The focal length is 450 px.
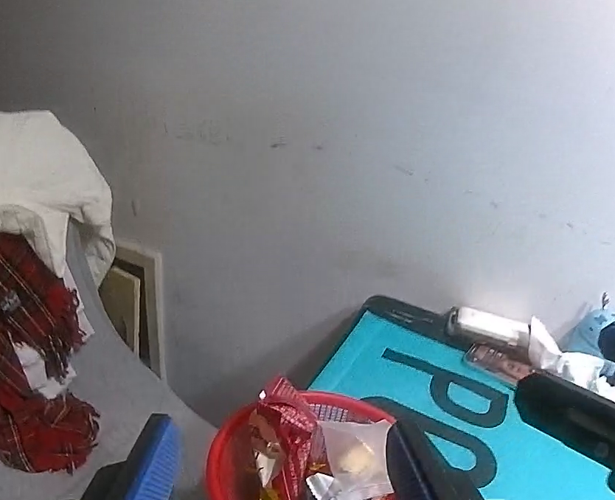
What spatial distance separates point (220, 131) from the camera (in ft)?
2.445

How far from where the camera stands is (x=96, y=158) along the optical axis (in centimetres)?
87.9

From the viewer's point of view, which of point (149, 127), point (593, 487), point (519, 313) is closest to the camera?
point (593, 487)

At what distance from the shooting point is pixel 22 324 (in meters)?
0.616

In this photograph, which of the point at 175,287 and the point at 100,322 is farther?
the point at 175,287

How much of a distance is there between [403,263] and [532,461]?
36.0 cm

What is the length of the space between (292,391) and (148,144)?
25.01 inches

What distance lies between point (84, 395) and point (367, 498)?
24.20 inches

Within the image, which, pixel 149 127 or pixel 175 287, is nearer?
pixel 149 127

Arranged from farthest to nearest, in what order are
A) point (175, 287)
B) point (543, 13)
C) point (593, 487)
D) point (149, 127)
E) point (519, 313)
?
1. point (175, 287)
2. point (149, 127)
3. point (519, 313)
4. point (543, 13)
5. point (593, 487)

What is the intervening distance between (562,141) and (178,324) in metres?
0.815

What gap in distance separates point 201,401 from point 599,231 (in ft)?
2.958

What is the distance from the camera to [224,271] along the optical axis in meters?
0.843

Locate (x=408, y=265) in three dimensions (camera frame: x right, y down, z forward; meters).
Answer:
(0.156, 0.021, 0.690)

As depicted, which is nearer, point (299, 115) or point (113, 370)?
point (299, 115)

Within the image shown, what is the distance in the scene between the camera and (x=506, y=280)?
63.1cm

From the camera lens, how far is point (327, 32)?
0.619 meters

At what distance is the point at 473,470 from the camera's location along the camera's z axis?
395 mm

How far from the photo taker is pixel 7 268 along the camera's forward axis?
0.588 m

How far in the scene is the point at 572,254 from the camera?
0.577m

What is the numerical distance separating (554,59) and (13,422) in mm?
959

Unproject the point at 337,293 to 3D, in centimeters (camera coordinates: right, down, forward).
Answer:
(5.0, 7.2, 75.8)

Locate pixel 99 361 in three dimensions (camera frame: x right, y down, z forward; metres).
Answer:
(-0.382, 0.199, 0.752)
